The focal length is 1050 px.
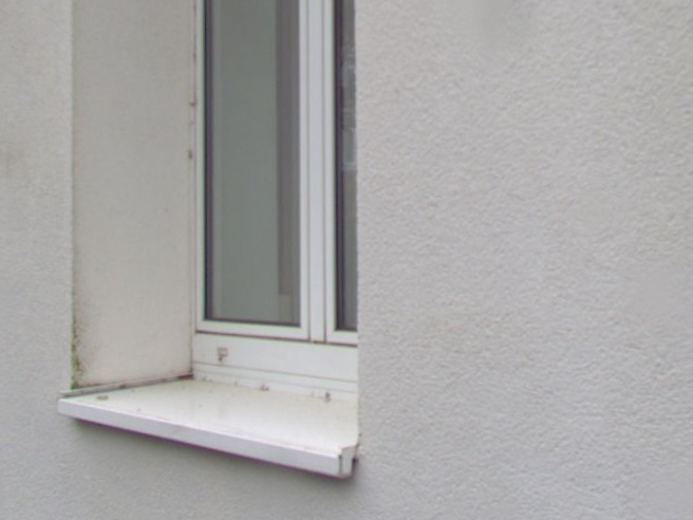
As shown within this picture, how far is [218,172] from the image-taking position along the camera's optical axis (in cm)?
321

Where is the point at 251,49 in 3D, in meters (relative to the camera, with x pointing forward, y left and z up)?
(3.38, 0.30, 0.66)

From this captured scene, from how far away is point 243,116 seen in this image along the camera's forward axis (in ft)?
10.5

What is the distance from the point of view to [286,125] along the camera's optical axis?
351cm

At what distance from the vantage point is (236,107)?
322 cm

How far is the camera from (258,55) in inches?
130

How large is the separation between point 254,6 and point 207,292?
0.92m

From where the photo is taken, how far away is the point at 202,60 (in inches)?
124

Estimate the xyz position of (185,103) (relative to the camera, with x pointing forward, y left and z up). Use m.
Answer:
(3.15, 0.48, 0.46)

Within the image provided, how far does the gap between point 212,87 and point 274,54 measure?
437 mm

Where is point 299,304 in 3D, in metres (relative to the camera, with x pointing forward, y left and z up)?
(3.59, 0.15, -0.14)

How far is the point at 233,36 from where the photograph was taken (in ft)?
10.8

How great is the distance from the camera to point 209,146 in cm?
314

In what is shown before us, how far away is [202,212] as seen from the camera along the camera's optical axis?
3.18 metres
